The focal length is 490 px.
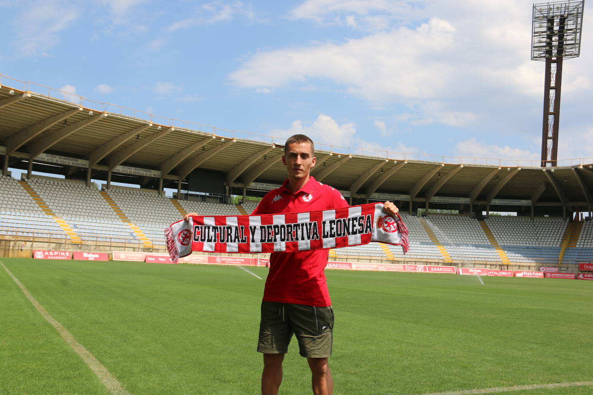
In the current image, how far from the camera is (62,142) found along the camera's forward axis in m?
41.7

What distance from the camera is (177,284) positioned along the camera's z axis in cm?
1669

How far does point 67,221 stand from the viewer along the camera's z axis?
127 feet

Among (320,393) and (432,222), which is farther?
(432,222)

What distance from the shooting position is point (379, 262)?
4666cm

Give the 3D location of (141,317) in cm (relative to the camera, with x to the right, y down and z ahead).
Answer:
(-287, 222, 905)

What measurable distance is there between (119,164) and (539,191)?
4476 centimetres

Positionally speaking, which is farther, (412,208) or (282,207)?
(412,208)

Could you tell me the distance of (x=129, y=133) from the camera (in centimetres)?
3906

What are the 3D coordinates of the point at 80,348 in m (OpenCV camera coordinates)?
(-2.76, 1.93, 6.25)

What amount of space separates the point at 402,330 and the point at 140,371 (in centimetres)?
509

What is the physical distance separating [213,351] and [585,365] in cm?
487

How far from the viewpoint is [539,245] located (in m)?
53.2

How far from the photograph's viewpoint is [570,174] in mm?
50000

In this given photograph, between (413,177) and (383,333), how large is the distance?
46.9 m

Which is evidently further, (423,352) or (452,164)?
(452,164)

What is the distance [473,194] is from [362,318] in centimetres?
5023

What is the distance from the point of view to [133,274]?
20453 mm

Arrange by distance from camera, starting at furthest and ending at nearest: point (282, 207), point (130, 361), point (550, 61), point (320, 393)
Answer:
point (550, 61), point (130, 361), point (282, 207), point (320, 393)

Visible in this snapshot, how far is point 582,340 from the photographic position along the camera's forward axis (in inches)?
336

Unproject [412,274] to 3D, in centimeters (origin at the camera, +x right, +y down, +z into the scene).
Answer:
(943, 621, 3966)

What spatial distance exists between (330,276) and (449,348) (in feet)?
70.0

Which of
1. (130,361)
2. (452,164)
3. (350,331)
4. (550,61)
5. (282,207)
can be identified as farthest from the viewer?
(550,61)
